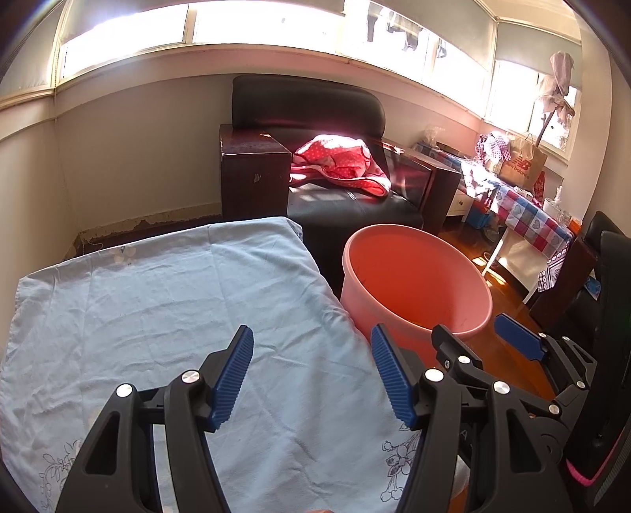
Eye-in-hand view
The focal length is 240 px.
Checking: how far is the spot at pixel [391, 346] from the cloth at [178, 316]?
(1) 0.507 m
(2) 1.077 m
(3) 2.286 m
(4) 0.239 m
4

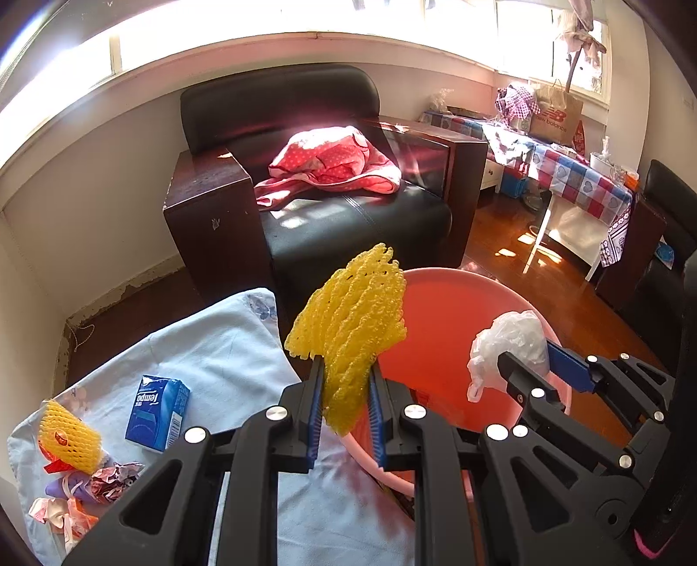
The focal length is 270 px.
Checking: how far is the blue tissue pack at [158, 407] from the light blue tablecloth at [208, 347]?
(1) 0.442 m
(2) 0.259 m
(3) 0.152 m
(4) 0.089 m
4

